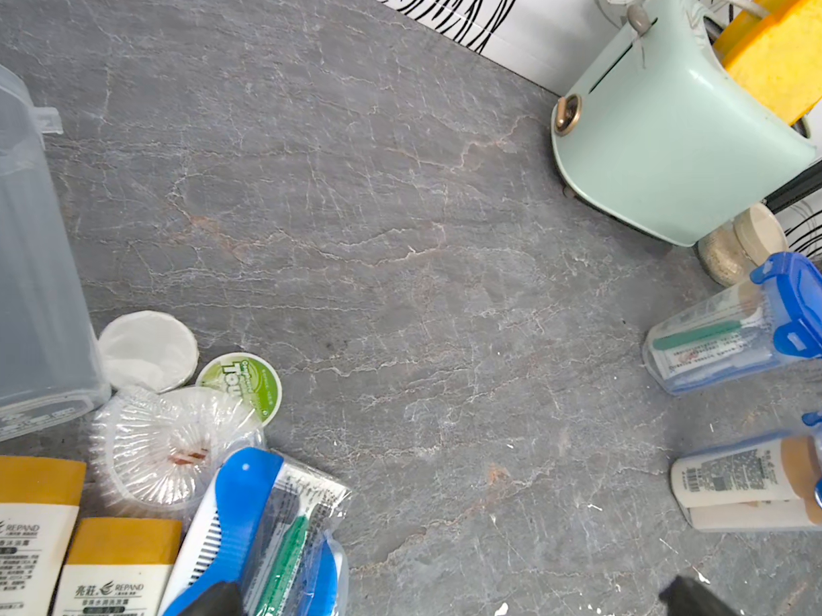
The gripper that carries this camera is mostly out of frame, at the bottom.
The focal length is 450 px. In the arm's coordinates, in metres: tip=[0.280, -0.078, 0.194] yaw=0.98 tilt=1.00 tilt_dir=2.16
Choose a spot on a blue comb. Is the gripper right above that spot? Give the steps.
Blue comb: pixel (248, 475)
Where the gripper would land: (284, 574)
Gap right in the image: about -0.025 m
Gap up in the image: about 0.044 m
Image right, in the arm's axes = (cos(yaw), sin(yaw)) = (cos(0.98), sin(0.98)) = (0.557, 0.830)
Image up, in the arm's axes = (-sin(yaw), cos(yaw)) = (-0.830, 0.557)
Move = gap right * image right + gap up * image up = -0.025 * (0.557, 0.830) + 0.044 * (-0.830, 0.557) = (-0.050, 0.004) m
Goal = tip + move = (0.280, -0.078) + (-0.050, 0.004) = (0.230, -0.074) m
Length of the move = sqrt((-0.050)^2 + 0.004^2) = 0.050 m
Lined up (within 0.02 m)? 0.050 >= 0.02, so no
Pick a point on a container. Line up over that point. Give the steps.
Container: pixel (767, 324)
Where the gripper would land: (284, 574)
Gap right in the image: about 0.335 m
Gap up in the image: about 0.168 m
Image right, in the arm's axes = (cos(yaw), sin(yaw)) = (cos(0.98), sin(0.98)) = (0.557, 0.830)
Image up, in the arm's axes = (-sin(yaw), cos(yaw)) = (-0.830, 0.557)
Move = gap right * image right + gap up * image up = 0.335 * (0.557, 0.830) + 0.168 * (-0.830, 0.557) = (0.047, 0.372) m
Goal = tip + move = (0.280, -0.078) + (0.047, 0.372) = (0.327, 0.294) m
Length of the move = sqrt(0.047^2 + 0.372^2) = 0.375 m
Lined up before the move (within 0.02 m)? 0.375 >= 0.02, so no
